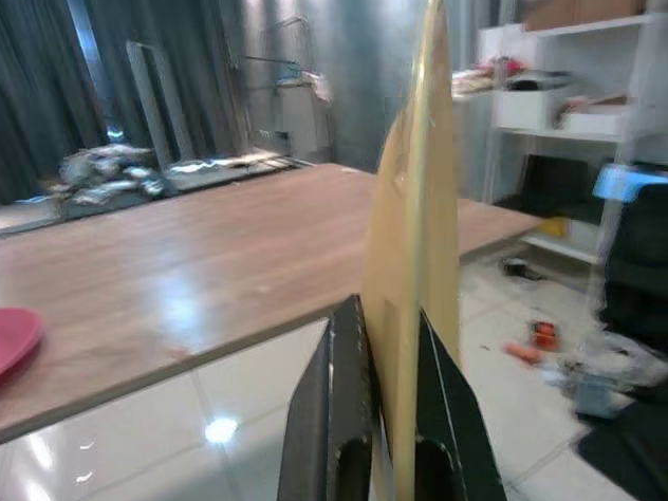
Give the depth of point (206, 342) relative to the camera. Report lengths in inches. About 15.8 inches
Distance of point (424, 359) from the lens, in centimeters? About 7.5 centimeters
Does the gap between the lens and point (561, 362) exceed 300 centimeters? Nope
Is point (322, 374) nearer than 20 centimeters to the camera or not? Yep
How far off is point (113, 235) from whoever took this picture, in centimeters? About 79.2 centimeters
